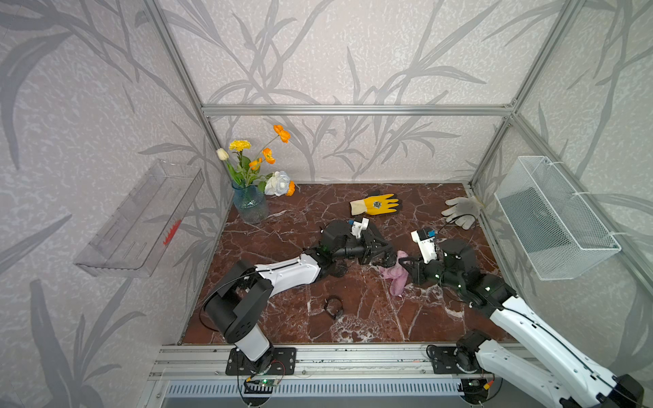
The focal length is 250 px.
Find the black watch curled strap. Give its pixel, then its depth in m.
(334, 304), 0.863 m
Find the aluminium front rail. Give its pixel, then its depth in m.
(396, 361), 0.763 m
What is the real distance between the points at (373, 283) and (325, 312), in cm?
19.8
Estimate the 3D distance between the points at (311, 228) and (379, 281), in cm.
35.7
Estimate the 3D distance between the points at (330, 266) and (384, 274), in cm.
23.4
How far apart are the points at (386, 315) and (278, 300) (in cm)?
37.5
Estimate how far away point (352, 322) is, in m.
0.826
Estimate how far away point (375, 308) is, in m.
0.856
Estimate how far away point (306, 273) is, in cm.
59.8
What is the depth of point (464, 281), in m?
0.564
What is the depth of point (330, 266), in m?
0.667
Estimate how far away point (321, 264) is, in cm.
63.3
